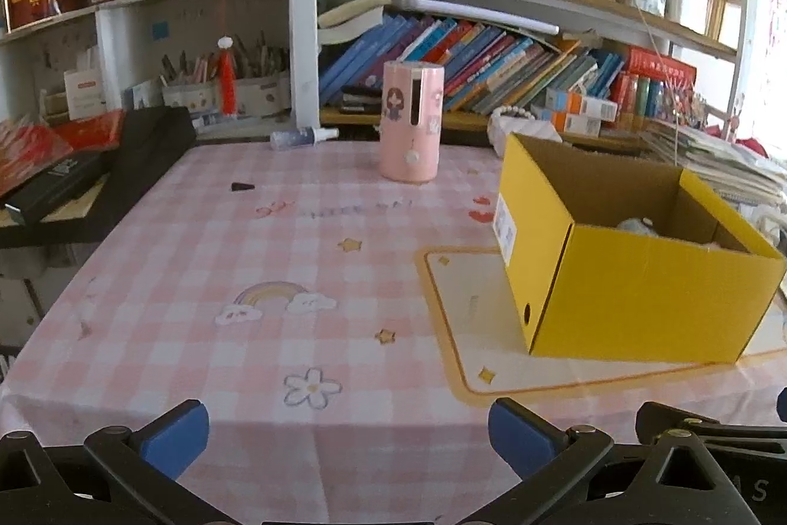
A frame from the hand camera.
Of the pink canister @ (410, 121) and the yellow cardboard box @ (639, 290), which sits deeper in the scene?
pink canister
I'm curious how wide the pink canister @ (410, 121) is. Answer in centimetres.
8.4
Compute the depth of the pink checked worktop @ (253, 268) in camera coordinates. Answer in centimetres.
43.7
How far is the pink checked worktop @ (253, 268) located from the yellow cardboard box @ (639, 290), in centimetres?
35.2
